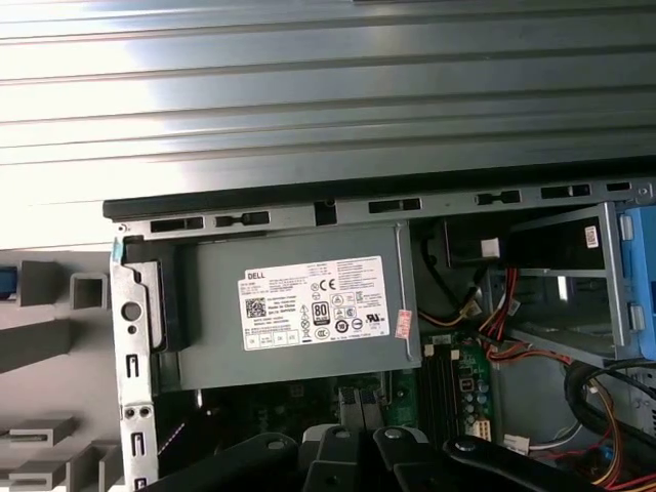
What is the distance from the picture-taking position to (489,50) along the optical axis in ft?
1.26

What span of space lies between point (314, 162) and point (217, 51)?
0.14 metres

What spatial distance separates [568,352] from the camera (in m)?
0.26

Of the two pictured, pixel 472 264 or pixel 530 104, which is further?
pixel 530 104

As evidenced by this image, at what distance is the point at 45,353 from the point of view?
332 mm

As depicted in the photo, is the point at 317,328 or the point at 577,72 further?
the point at 577,72

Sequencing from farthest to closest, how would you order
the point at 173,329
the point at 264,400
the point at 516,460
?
the point at 264,400
the point at 173,329
the point at 516,460

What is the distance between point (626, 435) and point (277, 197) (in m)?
0.33

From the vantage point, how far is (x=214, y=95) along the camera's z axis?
1.237 ft

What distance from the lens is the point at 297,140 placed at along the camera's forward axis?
1.239ft

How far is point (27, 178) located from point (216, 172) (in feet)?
0.58

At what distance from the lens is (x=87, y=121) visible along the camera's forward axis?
14.73 inches

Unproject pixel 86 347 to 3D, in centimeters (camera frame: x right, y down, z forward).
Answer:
(-21.7, 8.7, 36.2)

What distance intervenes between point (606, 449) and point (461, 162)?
0.951 ft

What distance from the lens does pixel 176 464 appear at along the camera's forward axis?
0.22 meters

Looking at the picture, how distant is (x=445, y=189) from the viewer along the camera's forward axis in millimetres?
211

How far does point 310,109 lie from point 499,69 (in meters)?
0.19

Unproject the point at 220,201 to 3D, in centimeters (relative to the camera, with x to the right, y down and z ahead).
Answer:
(-5.4, -2.5, 20.6)

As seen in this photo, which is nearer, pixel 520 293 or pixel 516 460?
pixel 516 460

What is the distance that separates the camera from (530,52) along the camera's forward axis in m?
0.39

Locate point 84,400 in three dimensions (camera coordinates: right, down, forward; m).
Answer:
(-0.218, 0.134, 0.360)

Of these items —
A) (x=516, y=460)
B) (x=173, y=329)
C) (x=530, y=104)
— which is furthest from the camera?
(x=530, y=104)

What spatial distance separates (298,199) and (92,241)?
26.0 centimetres
